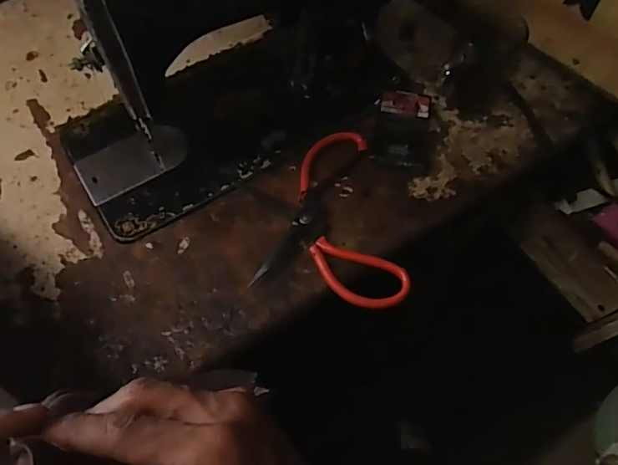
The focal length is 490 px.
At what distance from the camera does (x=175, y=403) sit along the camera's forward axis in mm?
242

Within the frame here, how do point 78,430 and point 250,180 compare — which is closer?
point 78,430

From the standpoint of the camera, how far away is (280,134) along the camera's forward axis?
0.54 metres

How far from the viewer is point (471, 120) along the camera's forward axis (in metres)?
0.54

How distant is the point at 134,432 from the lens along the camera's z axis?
222 mm

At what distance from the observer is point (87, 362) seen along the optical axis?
1.389ft

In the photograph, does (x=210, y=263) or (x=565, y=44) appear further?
(x=565, y=44)

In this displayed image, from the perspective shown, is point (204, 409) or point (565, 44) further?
point (565, 44)

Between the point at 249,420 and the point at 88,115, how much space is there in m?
0.44

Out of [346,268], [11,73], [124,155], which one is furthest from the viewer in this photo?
[11,73]

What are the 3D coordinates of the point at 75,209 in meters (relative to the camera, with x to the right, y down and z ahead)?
(-0.238, -0.023, 0.495)

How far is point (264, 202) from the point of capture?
0.49 metres

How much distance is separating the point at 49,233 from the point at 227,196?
0.18 metres

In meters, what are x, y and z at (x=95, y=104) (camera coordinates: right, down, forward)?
(-0.246, -0.148, 0.561)

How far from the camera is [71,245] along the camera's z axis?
475 millimetres

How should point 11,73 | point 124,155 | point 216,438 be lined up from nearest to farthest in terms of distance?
point 216,438 < point 124,155 < point 11,73

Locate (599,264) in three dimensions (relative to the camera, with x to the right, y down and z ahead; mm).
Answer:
(318, 35, 533)

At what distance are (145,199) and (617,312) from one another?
52.1 cm

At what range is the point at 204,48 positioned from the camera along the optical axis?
1.971ft

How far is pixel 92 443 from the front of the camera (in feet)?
0.73

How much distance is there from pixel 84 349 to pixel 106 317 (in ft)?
0.10

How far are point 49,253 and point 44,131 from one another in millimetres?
156

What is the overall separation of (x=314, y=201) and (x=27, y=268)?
28.5 cm
